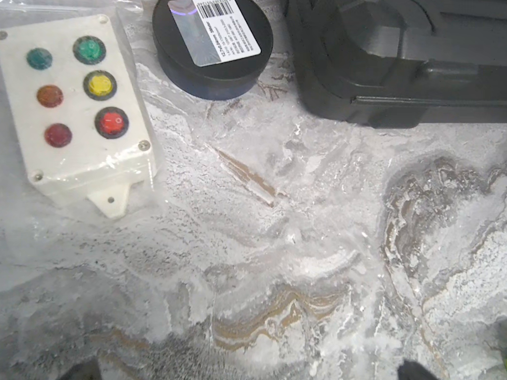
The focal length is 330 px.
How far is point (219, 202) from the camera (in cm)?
20.4
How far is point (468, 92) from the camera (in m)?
0.213
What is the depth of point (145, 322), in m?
0.172
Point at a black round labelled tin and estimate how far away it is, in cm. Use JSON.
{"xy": [221, 81], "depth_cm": 21.3}
